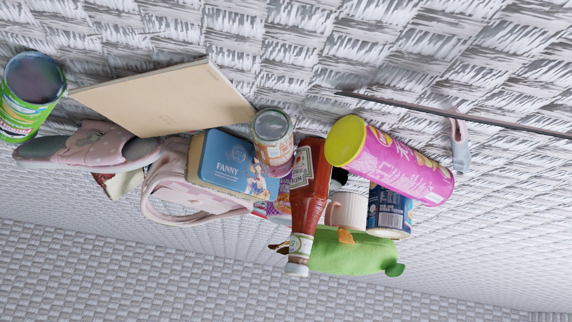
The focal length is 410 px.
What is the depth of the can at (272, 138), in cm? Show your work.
Edge pixels: (271, 108), (274, 177)
True span ≈ 10.4 cm
Apparent span = √((274 − 271)² + (177 − 108)²) = 69 px
Distance = focal length × true span ÷ apparent span = 410 × 10.4 ÷ 69 = 61.8 cm
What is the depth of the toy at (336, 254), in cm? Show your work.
Edge pixels: (268, 244), (405, 267)
True span ≈ 26.1 cm
Apparent span = √((405 − 268)² + (267 − 244)²) = 139 px
Distance = focal length × true span ÷ apparent span = 410 × 26.1 ÷ 139 = 77.0 cm
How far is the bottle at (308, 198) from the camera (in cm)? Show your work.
Edge pixels: (315, 137), (297, 276)
True span ≈ 20.9 cm
Apparent span = √((315 − 297)² + (276 − 137)²) = 140 px
Distance = focal length × true span ÷ apparent span = 410 × 20.9 ÷ 140 = 61.2 cm
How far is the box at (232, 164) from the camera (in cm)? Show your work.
Edge pixels: (187, 151), (280, 179)
True span ≈ 16.0 cm
Apparent span = √((280 − 187)² + (179 − 151)²) = 97 px
Distance = focal length × true span ÷ apparent span = 410 × 16.0 ÷ 97 = 67.6 cm
